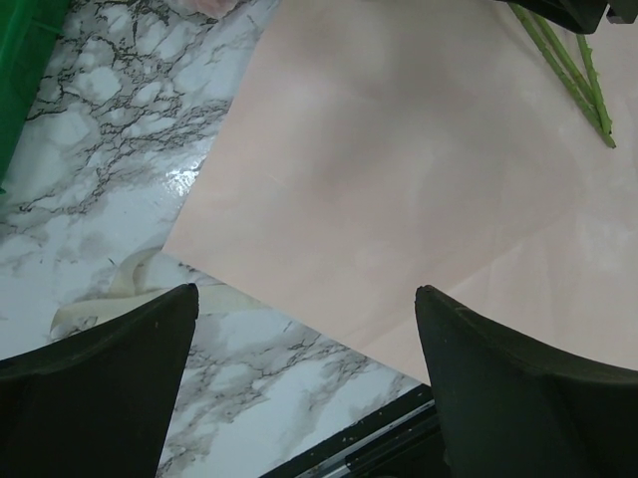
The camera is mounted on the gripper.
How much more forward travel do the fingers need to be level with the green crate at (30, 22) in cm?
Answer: 16
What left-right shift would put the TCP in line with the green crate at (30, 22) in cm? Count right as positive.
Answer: -16
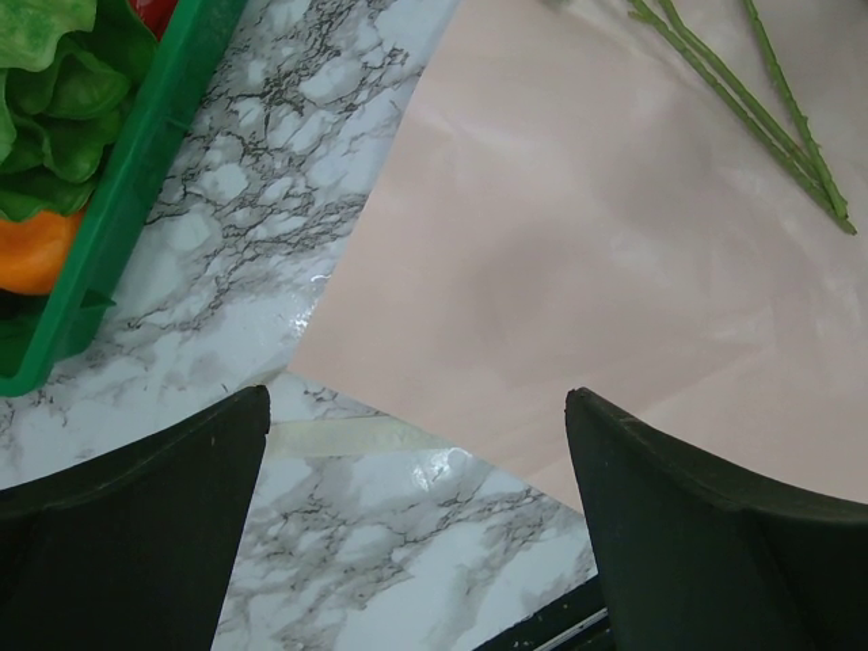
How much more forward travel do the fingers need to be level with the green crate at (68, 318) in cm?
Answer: 12
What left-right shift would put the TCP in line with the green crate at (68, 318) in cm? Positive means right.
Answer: -21
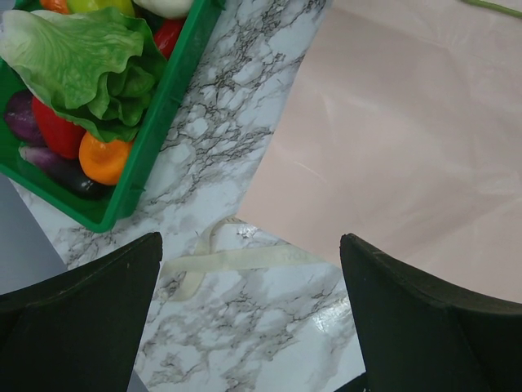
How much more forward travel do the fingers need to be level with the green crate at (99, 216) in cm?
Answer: 16
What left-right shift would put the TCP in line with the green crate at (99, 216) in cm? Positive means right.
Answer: -20
